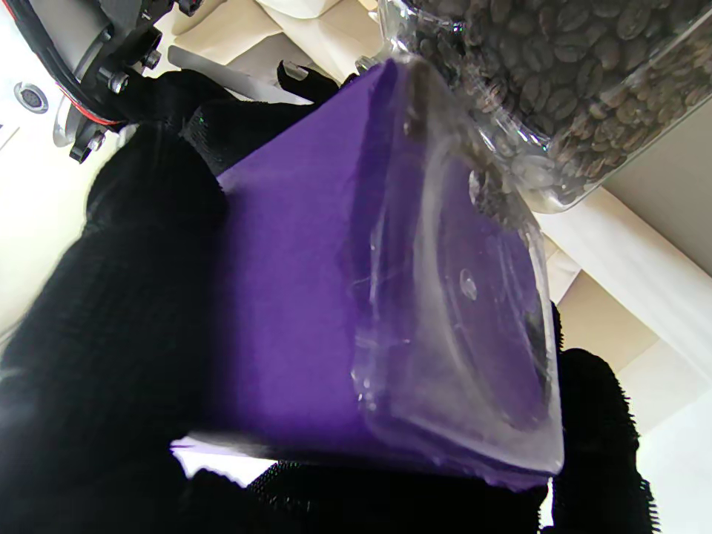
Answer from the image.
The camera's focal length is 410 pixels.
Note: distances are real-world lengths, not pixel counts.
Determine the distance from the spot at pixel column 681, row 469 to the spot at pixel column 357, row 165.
~403 millimeters
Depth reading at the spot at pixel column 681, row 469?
~317 millimeters
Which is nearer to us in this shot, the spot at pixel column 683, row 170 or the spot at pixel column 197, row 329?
the spot at pixel column 197, row 329
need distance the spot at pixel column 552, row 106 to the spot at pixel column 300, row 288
~110 millimeters
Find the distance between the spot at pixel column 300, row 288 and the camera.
~68 millimeters
